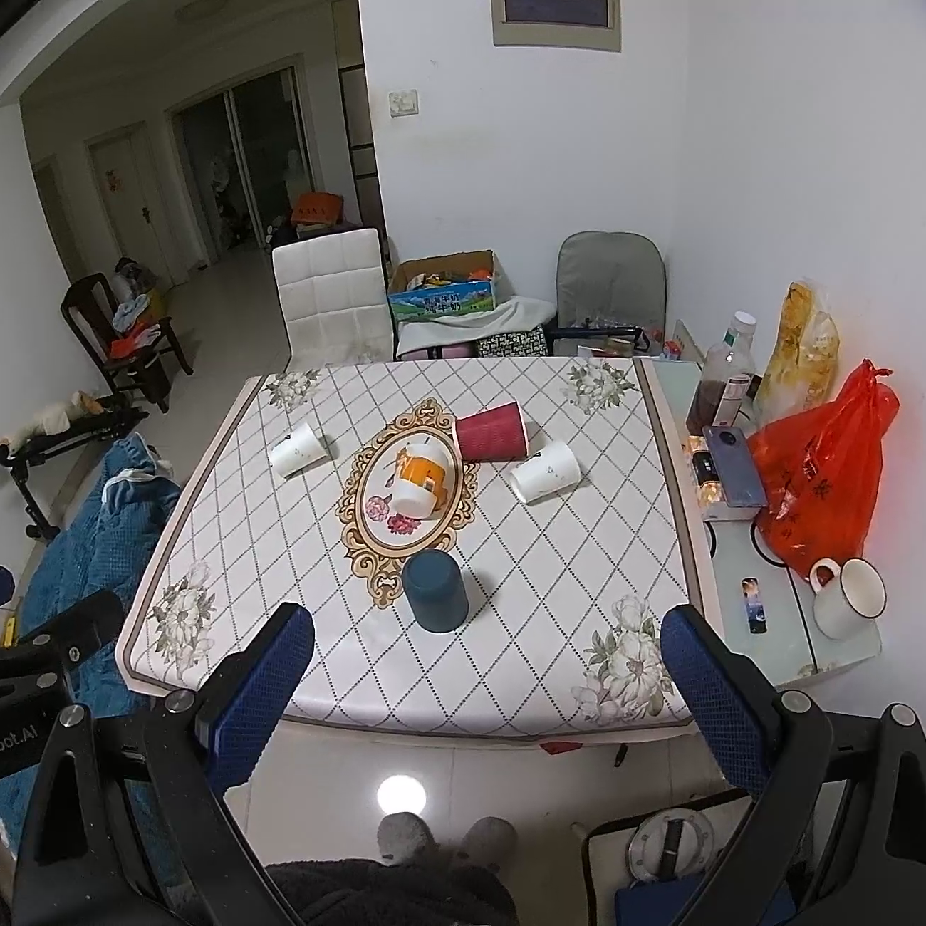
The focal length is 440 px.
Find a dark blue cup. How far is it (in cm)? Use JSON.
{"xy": [434, 591], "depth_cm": 46.6}
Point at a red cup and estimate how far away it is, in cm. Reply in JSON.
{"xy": [490, 431], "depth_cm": 64.2}
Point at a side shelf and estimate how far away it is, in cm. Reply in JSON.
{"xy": [773, 612], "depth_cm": 51.4}
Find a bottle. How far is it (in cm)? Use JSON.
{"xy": [724, 377], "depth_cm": 57.4}
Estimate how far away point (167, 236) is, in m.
3.175
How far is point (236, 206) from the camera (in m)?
3.610
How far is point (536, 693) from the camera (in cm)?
48.2
